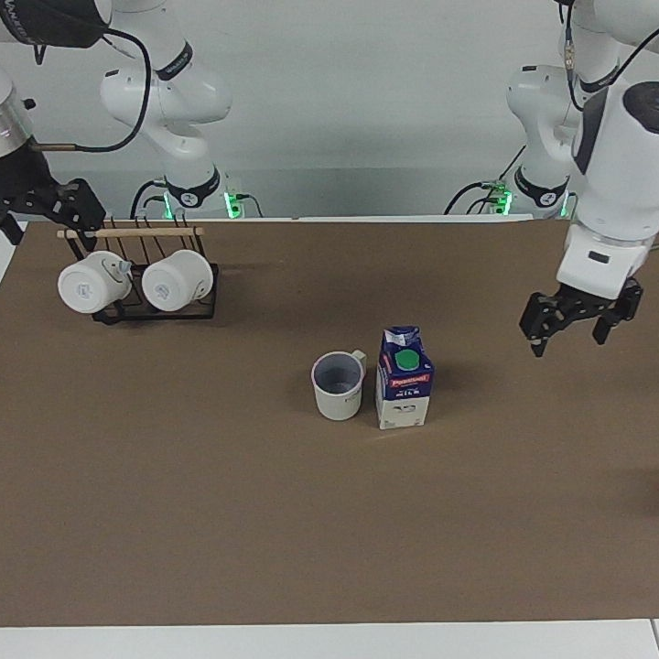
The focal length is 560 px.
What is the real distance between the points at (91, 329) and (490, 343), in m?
0.755
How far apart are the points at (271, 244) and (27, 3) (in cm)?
72.6
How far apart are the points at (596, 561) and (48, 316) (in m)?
1.053
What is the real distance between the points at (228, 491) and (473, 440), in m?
0.408
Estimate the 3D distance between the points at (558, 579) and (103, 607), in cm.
65.0
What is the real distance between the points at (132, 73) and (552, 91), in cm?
82.0
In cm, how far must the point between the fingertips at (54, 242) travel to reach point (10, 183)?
14.0
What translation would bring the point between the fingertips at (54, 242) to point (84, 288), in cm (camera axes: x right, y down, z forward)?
-8.7, 4.1, 24.4
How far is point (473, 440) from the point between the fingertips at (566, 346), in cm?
26.3
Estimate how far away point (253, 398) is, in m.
0.986
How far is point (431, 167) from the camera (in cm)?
191.1
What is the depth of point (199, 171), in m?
1.236
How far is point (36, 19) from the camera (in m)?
0.502
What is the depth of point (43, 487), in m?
0.885
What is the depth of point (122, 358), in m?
1.027
